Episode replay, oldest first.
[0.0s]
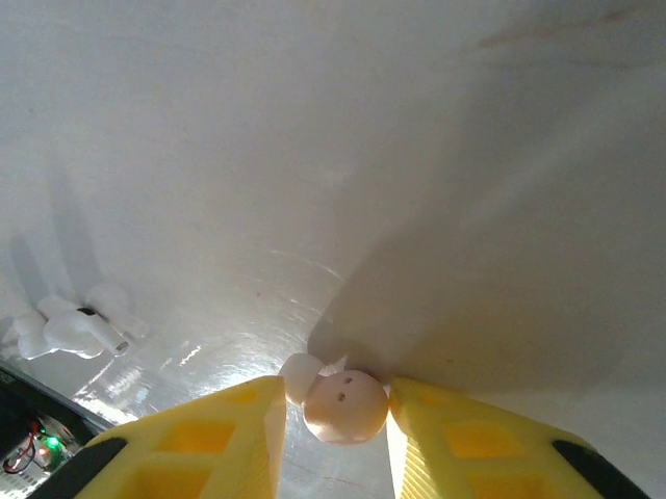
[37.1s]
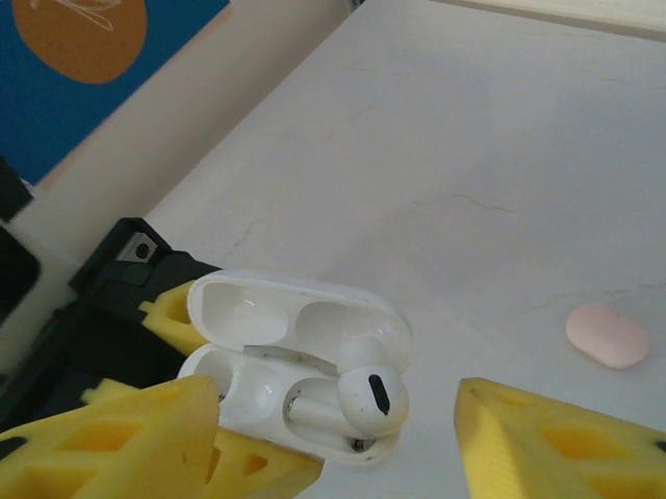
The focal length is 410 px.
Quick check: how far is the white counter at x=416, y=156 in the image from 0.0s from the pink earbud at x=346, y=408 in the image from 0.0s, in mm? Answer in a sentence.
The pink earbud at x=346, y=408 in the image from 0.0s lies at a distance from the white counter at x=416, y=156 in the image from 0.0s of about 55 millimeters.

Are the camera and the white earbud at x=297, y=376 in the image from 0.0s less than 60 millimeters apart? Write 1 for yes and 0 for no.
0

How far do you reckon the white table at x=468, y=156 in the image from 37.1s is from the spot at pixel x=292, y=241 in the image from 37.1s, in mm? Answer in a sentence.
Measured in 3D, the distance from the white table at x=468, y=156 in the image from 37.1s to the spot at pixel x=292, y=241 in the image from 37.1s is 243 millimeters.

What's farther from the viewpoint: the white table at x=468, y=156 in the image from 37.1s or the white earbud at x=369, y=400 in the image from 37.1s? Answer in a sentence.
Of the two, the white table at x=468, y=156 in the image from 37.1s and the white earbud at x=369, y=400 in the image from 37.1s, the farther is the white table.

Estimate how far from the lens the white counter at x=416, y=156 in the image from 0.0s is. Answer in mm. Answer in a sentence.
The range from the camera to the white counter at x=416, y=156 in the image from 0.0s is 57 millimeters.

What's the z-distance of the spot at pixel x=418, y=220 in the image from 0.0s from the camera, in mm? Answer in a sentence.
The distance between the camera and the spot at pixel x=418, y=220 in the image from 0.0s comes out to 63 millimeters.

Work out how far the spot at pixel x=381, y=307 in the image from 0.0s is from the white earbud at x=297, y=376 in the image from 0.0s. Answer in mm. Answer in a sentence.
Between the spot at pixel x=381, y=307 in the image from 0.0s and the white earbud at x=297, y=376 in the image from 0.0s, the distance is 32 millimeters.

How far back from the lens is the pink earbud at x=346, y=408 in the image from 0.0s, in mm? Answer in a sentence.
The pink earbud at x=346, y=408 in the image from 0.0s has a depth from the camera of 85 millimeters.

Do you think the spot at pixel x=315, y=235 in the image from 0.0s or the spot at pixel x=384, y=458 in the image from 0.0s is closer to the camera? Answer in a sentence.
Of the spot at pixel x=315, y=235 in the image from 0.0s and the spot at pixel x=384, y=458 in the image from 0.0s, the lower depth value goes to the spot at pixel x=315, y=235 in the image from 0.0s.

